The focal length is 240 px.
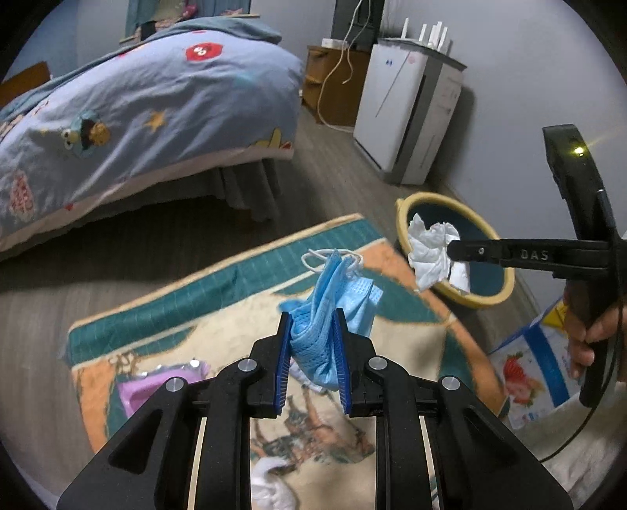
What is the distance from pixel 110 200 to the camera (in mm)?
384

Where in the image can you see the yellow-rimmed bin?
(470, 298)

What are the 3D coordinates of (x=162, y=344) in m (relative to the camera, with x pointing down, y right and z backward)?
(0.101, -0.179, -0.233)

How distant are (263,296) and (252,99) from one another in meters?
0.326

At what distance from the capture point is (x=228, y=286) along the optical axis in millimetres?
291

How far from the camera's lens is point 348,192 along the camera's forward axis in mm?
861

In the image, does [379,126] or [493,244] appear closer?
[493,244]

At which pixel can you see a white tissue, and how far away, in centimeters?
[431,251], 18.7 centimeters

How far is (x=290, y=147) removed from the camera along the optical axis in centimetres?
41.3

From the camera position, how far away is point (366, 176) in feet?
3.158

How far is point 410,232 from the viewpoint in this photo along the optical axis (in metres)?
0.188

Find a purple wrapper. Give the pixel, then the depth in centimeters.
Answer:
(149, 387), 18.0 centimeters

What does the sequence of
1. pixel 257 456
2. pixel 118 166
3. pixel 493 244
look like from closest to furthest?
1. pixel 493 244
2. pixel 257 456
3. pixel 118 166

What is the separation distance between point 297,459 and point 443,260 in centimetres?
23.9

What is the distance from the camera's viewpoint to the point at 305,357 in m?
0.106

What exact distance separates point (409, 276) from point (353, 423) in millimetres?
218

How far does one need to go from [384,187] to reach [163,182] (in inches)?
31.53

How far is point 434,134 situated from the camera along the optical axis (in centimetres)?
78.7

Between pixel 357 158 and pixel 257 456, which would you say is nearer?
pixel 257 456

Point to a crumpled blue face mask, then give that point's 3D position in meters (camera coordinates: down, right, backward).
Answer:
[329,310], at (0.025, 0.008, -0.119)

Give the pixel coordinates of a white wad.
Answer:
[270,487]

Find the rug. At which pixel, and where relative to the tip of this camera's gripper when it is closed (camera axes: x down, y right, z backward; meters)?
(220, 298), offset (0.013, -0.115, -0.150)

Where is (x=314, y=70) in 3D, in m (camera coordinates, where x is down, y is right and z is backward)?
(-1.192, 0.007, -1.179)
